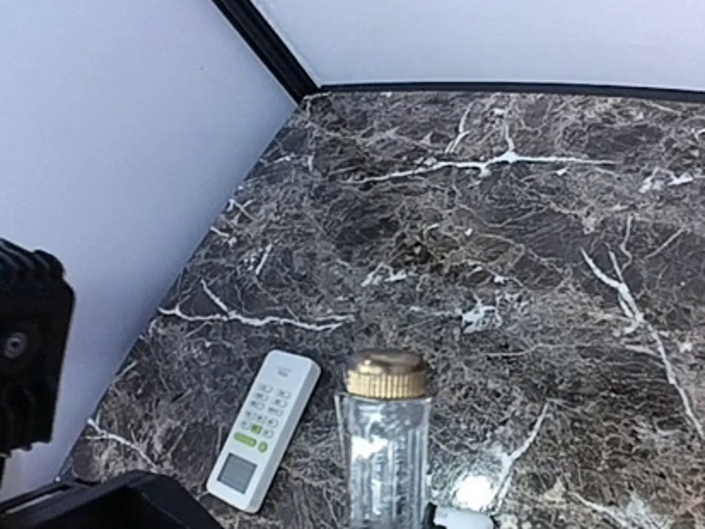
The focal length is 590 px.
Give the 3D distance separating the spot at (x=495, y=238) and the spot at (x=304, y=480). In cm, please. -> 24.8 centimeters
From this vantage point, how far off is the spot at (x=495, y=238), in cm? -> 46.9 centimeters
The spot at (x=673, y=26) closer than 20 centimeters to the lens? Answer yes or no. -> No
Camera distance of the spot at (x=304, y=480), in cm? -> 43.4 centimeters
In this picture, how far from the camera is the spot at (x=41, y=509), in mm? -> 150 millimeters
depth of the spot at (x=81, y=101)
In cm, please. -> 61.6 centimeters
